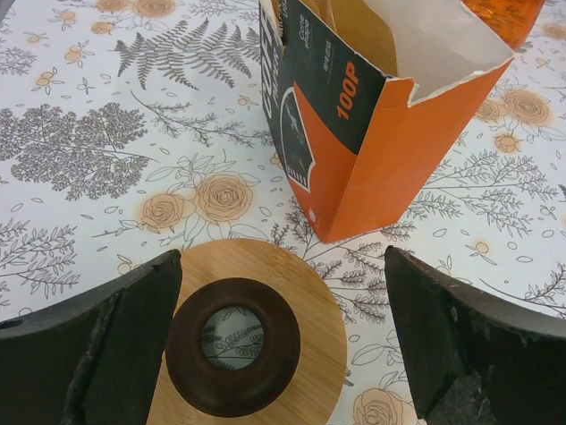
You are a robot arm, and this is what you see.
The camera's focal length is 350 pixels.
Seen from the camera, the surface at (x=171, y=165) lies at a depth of 252 millimetres.
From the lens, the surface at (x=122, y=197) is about 236 millimetres away.
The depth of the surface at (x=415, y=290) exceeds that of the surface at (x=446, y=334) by 23 millimetres.
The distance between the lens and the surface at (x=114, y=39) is 318 millimetres.
